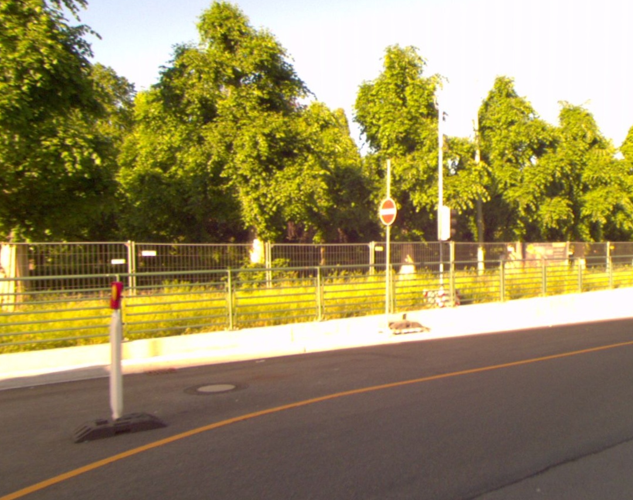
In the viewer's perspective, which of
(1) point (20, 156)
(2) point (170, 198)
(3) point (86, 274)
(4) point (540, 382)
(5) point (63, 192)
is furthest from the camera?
(3) point (86, 274)

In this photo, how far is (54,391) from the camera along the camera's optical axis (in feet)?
29.7

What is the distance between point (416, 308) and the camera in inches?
524

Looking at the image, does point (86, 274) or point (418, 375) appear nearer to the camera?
point (418, 375)

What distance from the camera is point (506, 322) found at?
14.6 metres

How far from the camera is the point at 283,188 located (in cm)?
1755

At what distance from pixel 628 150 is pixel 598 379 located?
106ft

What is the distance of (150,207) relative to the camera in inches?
931

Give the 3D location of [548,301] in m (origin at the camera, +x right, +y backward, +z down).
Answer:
(7.36, -15.57, 1.59)

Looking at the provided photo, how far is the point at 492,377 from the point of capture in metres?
8.09

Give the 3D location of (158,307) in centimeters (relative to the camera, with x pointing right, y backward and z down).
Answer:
(-320, -1228, 125)

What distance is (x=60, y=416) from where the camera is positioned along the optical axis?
7.32 metres

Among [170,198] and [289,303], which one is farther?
[170,198]

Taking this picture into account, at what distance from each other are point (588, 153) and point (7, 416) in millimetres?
29707

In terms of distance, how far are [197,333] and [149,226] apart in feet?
55.2

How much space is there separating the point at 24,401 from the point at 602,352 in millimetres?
9880

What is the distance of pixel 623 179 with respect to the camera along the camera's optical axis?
91.0 feet

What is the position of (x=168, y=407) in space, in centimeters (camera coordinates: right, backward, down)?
(-185, -745, 209)

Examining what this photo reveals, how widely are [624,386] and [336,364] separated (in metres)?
5.05

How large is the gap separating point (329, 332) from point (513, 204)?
16941 mm

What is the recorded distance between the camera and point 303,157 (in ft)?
58.4

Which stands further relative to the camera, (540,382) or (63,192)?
(63,192)

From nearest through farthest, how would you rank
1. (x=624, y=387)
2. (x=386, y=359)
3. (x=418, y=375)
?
(x=624, y=387)
(x=418, y=375)
(x=386, y=359)
